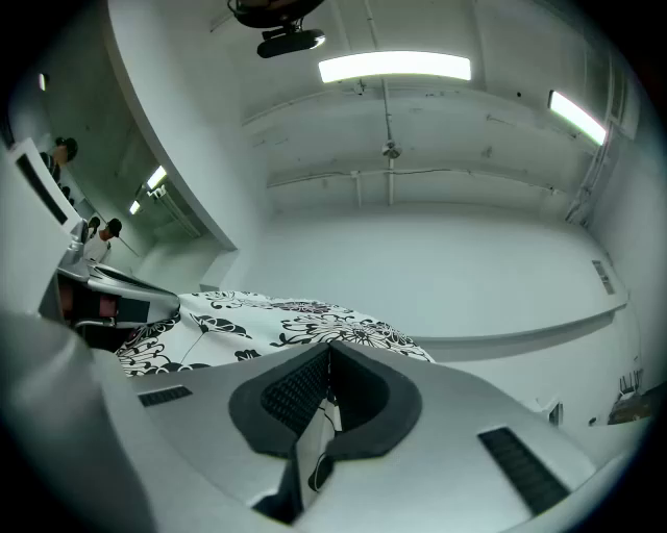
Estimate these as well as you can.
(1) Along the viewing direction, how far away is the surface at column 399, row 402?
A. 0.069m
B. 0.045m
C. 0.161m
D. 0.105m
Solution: B
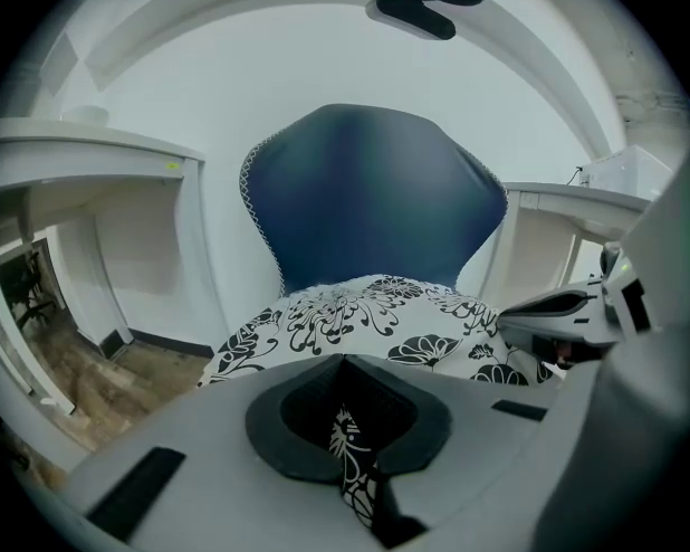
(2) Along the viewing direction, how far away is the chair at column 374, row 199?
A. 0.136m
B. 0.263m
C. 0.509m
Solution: B
